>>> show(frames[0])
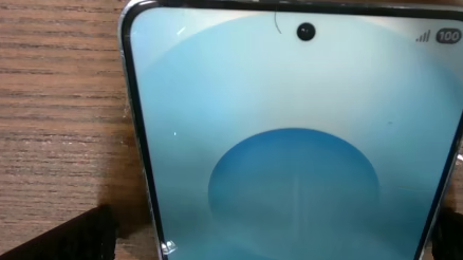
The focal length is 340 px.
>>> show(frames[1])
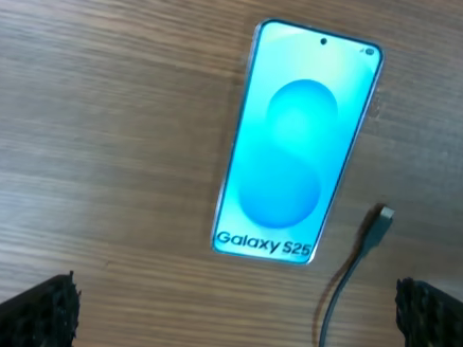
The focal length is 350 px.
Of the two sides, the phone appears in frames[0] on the right.
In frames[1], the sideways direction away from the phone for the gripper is left.
